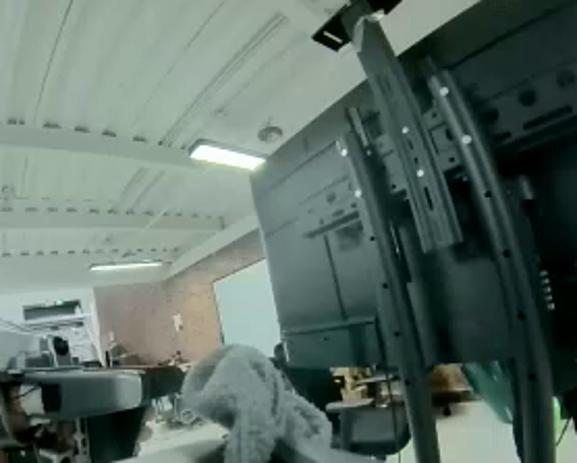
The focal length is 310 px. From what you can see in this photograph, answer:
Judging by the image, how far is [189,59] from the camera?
77.50 inches

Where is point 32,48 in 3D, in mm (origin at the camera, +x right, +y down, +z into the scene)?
(-1448, -1137, 1400)

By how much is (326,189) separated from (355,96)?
0.905 ft

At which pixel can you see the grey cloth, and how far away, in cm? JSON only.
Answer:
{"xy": [243, 407], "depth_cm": 8.8}

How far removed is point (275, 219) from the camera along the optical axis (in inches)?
40.30

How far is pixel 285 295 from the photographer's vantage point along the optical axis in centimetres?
98.1

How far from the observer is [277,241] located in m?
1.011

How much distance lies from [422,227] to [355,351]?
361mm

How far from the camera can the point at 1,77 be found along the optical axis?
144.9cm

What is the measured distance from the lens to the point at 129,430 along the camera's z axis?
0.187 metres

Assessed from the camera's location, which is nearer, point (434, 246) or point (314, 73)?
point (434, 246)

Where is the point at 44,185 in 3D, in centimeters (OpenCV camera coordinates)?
(-241.7, -53.9, 263.7)

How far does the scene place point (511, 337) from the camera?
1.347 feet

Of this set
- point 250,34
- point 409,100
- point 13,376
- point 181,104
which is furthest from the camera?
point 181,104

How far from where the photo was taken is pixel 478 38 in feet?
1.872

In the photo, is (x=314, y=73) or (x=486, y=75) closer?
(x=486, y=75)

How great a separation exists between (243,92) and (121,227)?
2507mm

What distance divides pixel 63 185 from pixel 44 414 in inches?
135.02
